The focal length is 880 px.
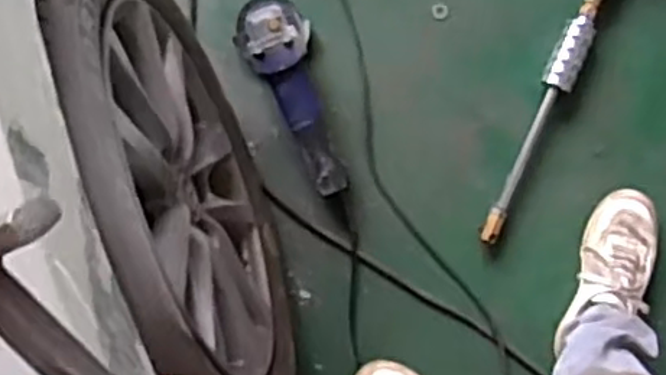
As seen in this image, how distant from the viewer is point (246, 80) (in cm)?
130.4

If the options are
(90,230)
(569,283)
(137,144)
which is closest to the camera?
(90,230)

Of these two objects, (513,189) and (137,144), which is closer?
(137,144)

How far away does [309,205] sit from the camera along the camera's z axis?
50.32 inches

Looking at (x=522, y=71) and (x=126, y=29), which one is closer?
(x=126, y=29)

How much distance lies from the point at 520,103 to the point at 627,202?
0.210 metres

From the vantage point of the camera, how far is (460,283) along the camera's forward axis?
4.184 ft

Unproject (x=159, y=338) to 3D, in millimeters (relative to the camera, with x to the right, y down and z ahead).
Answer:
(-137, 120, 728)

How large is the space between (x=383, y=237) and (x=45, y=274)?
80.2 cm

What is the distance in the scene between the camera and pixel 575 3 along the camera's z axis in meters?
1.244

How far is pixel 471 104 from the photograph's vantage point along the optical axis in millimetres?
1275

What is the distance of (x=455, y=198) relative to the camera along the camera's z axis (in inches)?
50.08

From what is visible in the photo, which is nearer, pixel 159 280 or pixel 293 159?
pixel 159 280

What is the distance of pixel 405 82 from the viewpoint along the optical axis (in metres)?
1.279

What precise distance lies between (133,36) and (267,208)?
1.244 feet

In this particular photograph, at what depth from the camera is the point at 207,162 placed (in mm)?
1086

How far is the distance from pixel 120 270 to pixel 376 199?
61.5 cm

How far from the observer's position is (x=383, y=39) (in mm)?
1284

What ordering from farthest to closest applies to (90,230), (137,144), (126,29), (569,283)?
(569,283), (126,29), (137,144), (90,230)

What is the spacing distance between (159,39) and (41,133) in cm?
50.8

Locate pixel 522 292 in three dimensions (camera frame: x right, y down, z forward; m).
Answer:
(0.273, 0.151, 1.252)

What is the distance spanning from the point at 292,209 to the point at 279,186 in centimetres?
4.1

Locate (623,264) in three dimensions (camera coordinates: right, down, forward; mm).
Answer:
(397, 107, 1173)
